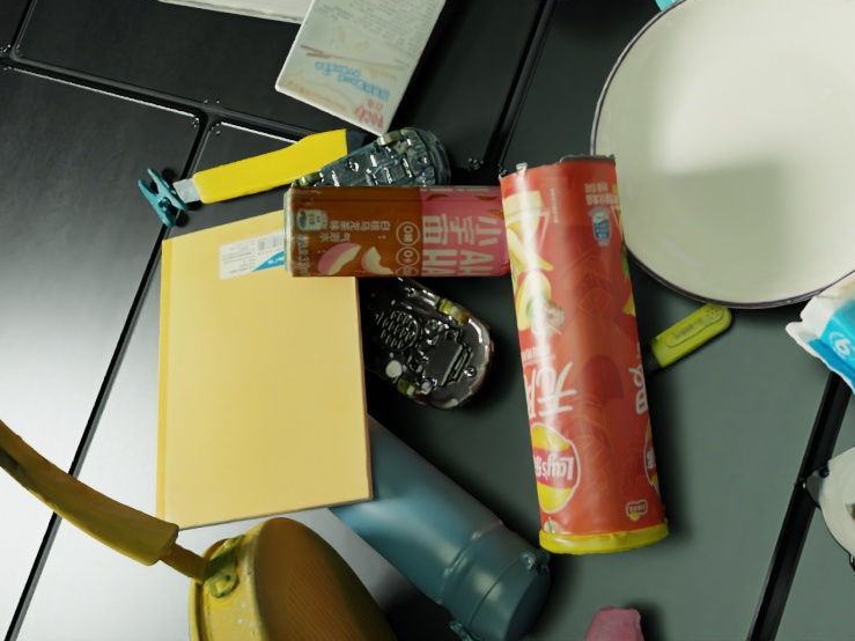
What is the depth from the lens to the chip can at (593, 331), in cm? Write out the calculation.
Edge pixels: (560, 159), (606, 553)
True span across the view ≈ 22.7 cm
Span in the image = √((606 - 560)² + (553 - 159)²) = 397 px
Focal length ≈ 1060 px
Depth = focal length × true span / span in the image = 1060 × 22.7 / 397 = 60.6 cm
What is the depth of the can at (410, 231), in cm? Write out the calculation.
Edge pixels: (284, 231), (505, 231)
True span across the view ≈ 13.9 cm
Span in the image = 505 - 284 = 221 px
Depth = focal length × true span / span in the image = 1060 × 13.9 / 221 = 66.7 cm
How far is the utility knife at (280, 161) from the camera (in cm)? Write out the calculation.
Edge pixels: (178, 195), (365, 134)
True span across the view ≈ 14.7 cm
Span in the image = √((365 - 178)² + (195 - 134)²) = 197 px
Depth = focal length × true span / span in the image = 1060 × 14.7 / 197 = 79.1 cm
